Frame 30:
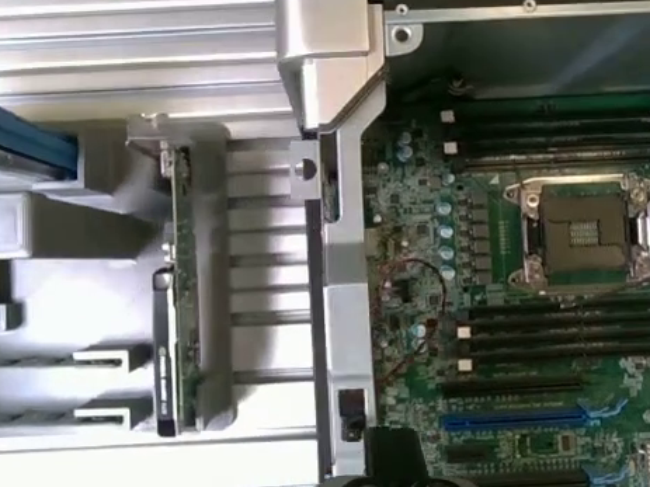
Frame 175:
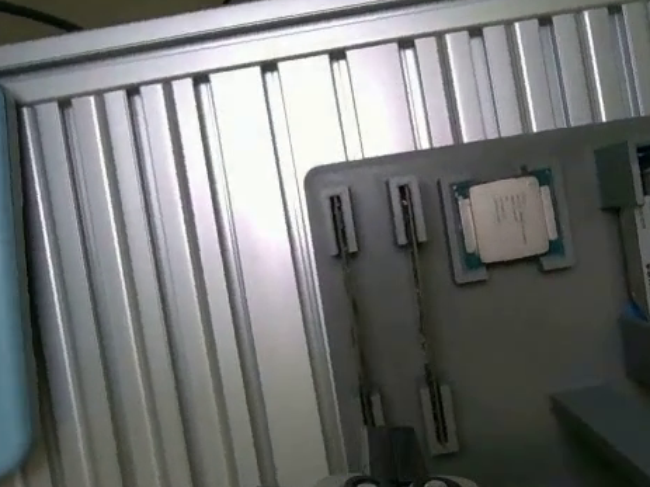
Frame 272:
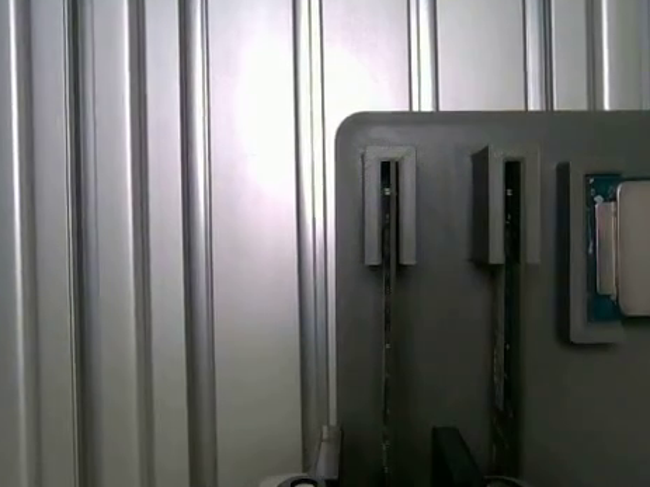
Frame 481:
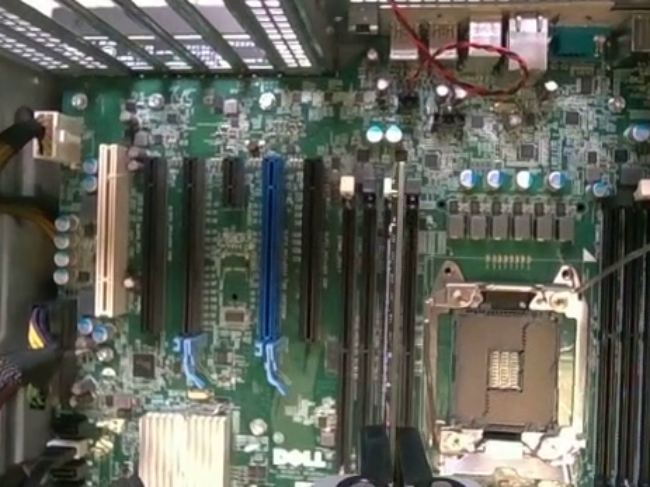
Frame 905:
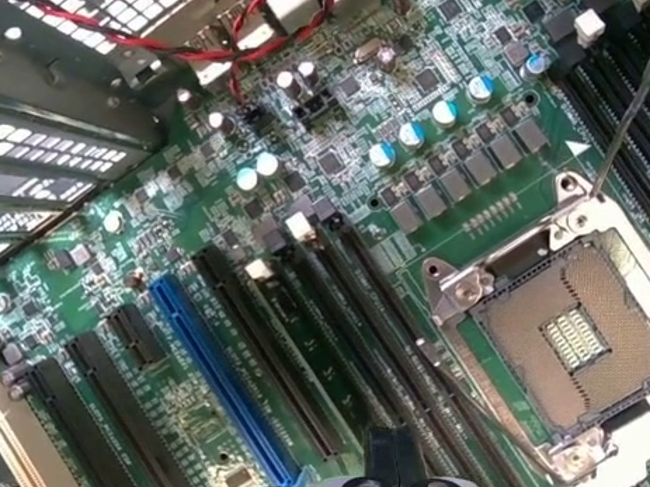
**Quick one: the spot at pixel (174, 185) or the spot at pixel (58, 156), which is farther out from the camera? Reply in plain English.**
Seen from the camera, of the spot at pixel (58, 156) and the spot at pixel (174, 185) the further one is the spot at pixel (174, 185).

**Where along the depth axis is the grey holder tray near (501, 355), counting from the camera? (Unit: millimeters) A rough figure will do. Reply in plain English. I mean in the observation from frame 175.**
The distance between the camera and the grey holder tray near (501, 355) comes out to 302 mm.

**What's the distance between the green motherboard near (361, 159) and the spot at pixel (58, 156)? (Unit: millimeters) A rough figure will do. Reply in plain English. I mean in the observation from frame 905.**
A string stretched from the green motherboard near (361, 159) to the spot at pixel (58, 156) would measure 101 mm.

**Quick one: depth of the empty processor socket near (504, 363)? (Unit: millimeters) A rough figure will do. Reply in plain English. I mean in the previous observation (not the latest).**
The photo places the empty processor socket near (504, 363) at a depth of 266 mm.

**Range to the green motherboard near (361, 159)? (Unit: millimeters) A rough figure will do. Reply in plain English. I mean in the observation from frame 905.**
The z-distance from the camera to the green motherboard near (361, 159) is 204 mm.

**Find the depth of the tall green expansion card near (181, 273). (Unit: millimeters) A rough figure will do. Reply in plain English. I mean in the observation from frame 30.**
From where the picture was taken, the tall green expansion card near (181, 273) is about 312 mm away.

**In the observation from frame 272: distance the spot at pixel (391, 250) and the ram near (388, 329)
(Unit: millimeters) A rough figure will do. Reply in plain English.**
In the real scene, the spot at pixel (391, 250) and the ram near (388, 329) are separated by 32 mm, point to point.

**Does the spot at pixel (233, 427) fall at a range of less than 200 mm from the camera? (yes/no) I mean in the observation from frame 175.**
No

